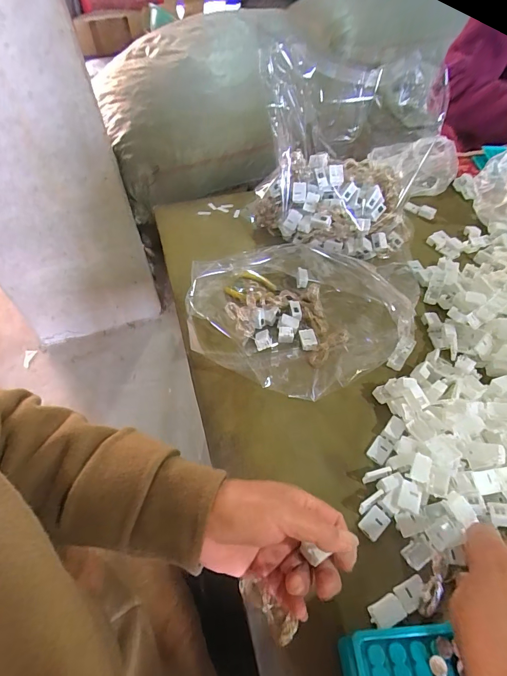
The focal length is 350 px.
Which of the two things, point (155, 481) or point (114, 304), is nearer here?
point (155, 481)

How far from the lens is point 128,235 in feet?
3.537

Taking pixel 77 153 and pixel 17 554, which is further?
pixel 77 153

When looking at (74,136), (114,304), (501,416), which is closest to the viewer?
(501,416)

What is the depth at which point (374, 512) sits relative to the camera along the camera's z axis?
336mm

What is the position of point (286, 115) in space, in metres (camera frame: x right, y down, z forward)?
(0.043, -0.287, 0.454)

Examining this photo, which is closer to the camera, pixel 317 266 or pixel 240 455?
pixel 240 455

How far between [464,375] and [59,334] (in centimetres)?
129.8

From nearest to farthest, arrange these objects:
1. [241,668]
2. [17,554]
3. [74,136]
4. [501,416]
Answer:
[17,554] < [501,416] < [241,668] < [74,136]

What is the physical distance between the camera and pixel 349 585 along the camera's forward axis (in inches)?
12.11

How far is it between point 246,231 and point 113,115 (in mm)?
963

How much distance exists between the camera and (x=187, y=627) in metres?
0.386

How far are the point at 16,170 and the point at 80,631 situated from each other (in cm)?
96.1

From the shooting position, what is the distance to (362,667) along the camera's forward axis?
252 mm

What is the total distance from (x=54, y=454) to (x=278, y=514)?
0.177 meters

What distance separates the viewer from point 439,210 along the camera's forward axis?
624 millimetres

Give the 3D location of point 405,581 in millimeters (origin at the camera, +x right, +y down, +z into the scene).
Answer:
(131, 210, 303)

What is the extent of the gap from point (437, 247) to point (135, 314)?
107.3 centimetres

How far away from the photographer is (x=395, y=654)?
0.840 ft

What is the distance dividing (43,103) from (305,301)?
735 millimetres

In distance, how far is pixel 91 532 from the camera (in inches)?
9.90

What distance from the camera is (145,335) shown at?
1.323 meters

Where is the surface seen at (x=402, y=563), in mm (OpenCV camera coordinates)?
(132, 200, 312)
